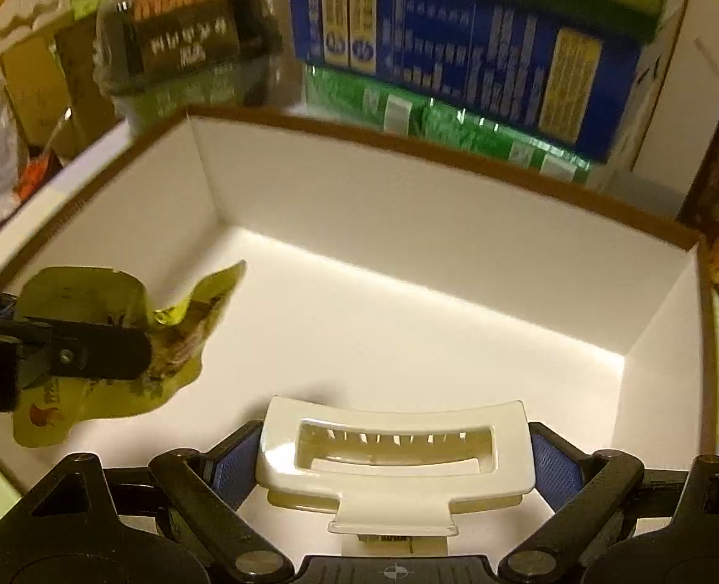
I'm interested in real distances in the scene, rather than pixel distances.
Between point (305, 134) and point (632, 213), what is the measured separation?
19.0 cm

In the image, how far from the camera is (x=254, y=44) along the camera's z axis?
0.421m

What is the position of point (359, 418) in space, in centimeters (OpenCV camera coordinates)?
(0.0, 3.5, 12.4)

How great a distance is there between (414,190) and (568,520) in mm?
220

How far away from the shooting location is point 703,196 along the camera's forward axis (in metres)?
0.300

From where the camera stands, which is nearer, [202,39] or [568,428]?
[568,428]

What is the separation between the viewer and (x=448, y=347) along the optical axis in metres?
0.290

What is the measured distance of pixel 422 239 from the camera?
0.940 ft

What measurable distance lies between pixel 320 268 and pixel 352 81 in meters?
0.155

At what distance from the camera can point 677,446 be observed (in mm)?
151

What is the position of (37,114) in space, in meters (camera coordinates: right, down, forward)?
(-0.805, -0.447, 0.889)

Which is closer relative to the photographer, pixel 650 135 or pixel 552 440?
pixel 552 440

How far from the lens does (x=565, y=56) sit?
229mm

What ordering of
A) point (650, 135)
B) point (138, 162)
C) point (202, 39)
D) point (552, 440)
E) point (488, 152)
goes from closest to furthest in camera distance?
point (552, 440) → point (138, 162) → point (488, 152) → point (202, 39) → point (650, 135)

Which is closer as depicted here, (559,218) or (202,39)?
(559,218)

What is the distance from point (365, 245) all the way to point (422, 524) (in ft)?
0.761

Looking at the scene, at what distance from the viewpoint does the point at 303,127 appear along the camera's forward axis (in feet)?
0.877

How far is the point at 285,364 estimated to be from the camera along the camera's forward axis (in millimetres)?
288

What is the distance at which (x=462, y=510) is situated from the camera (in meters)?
0.111

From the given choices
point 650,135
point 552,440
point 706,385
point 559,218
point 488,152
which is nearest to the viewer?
point 552,440

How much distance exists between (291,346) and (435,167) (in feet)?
0.468

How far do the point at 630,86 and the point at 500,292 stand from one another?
154 mm

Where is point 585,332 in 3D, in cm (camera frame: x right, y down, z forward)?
(14.6, 2.5, 27.6)
